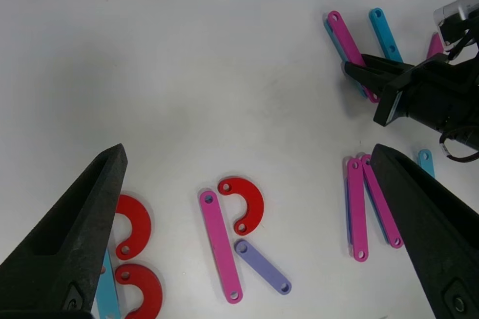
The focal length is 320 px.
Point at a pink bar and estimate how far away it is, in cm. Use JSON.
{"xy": [208, 201], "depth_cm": 36.1}
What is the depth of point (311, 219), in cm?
39.3
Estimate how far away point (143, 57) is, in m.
0.358
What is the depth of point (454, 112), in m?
0.320
